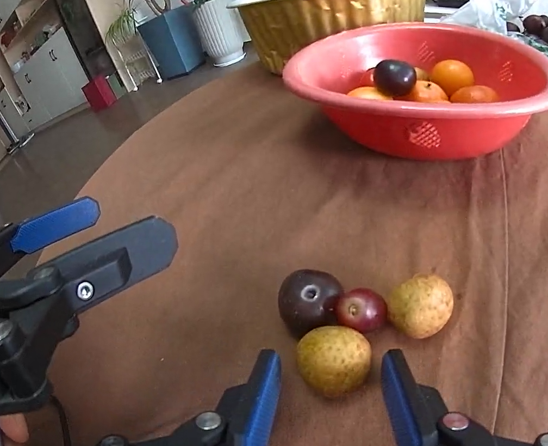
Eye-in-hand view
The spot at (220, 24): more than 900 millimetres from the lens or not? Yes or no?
yes
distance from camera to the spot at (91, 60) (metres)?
2.604 metres
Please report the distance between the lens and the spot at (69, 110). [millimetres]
3172 millimetres
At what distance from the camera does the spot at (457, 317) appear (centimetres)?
12.2 centimetres
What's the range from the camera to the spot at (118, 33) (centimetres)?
223.4 centimetres
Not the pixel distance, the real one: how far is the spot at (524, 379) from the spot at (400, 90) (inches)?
7.0 inches
